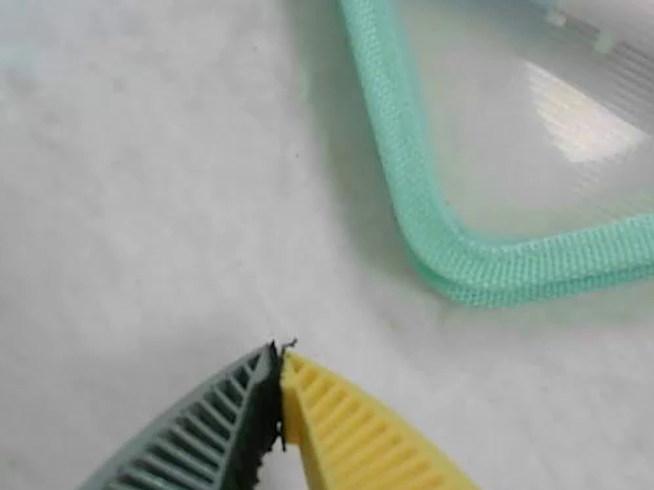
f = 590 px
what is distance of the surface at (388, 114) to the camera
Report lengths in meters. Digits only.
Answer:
0.174
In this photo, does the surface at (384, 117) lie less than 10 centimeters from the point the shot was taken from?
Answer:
no
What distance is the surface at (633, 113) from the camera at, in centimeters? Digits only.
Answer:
18.1
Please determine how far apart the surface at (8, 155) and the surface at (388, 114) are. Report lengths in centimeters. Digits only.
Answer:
12.2
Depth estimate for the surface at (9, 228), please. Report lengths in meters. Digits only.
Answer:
0.187
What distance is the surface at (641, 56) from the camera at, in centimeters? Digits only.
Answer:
18.2
